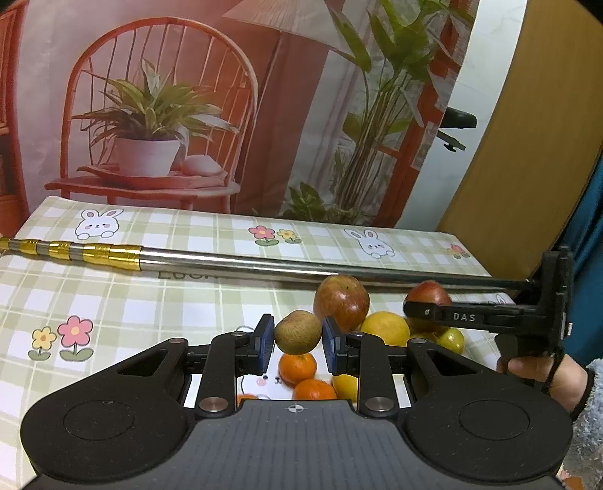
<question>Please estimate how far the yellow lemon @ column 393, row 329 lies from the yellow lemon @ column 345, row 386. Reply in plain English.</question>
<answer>That's roughly 0.082 meters.</answer>
